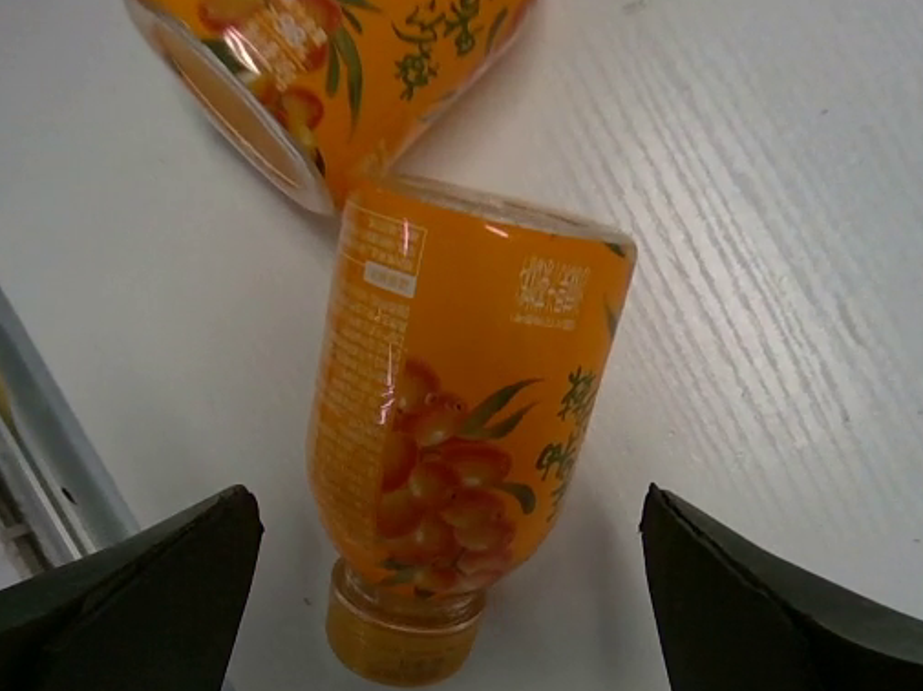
1. Estimate how far the orange bottle at (476, 304) sits to the left or right of the gripper tips. (in inches)
Right 0.2 in
2. How far is the orange bottle at (476, 304) from where the picture was taken in inches?
About 5.1 in
